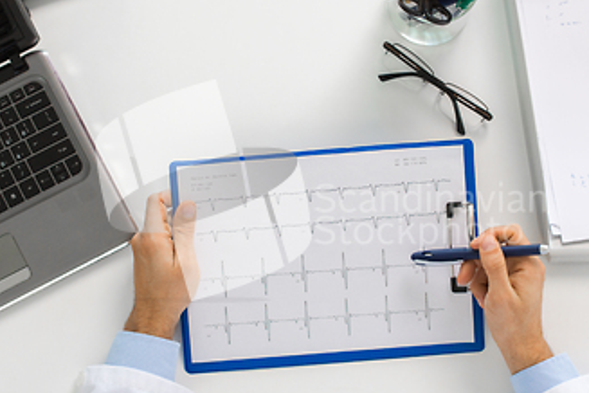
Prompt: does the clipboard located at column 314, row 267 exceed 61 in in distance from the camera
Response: No

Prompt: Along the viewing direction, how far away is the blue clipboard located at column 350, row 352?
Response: 28.8 in

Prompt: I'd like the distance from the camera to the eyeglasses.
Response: 28.4 in

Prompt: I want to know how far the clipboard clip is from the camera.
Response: 28.8 in

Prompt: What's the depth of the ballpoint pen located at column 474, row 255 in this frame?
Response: 27.4 in

